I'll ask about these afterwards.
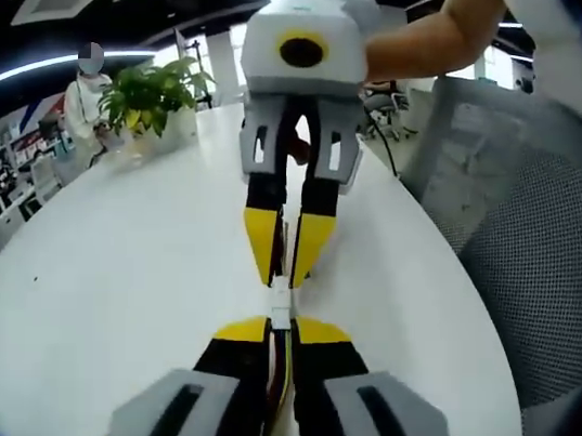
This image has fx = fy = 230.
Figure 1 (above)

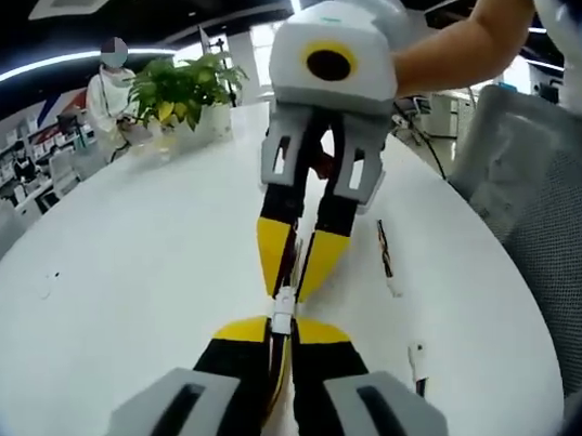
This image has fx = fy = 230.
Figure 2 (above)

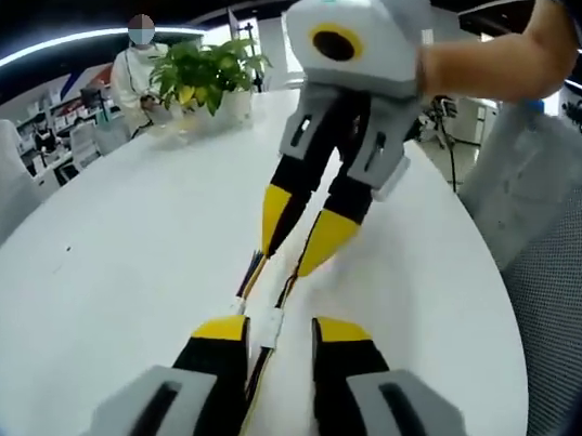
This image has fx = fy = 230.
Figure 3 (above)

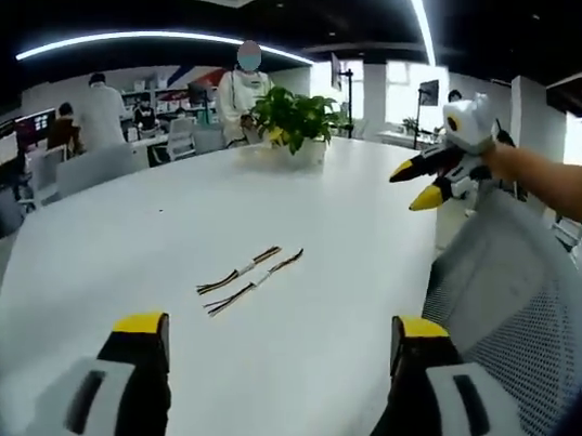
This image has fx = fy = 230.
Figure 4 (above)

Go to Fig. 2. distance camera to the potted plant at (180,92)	20 in
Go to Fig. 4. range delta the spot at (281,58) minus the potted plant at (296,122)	171 in
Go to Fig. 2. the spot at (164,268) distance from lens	8 in
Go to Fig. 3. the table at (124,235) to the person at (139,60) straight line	58 in
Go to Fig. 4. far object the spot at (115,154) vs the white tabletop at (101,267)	the spot at (115,154)
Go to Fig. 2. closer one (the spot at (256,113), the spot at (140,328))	the spot at (140,328)
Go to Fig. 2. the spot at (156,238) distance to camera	10 in
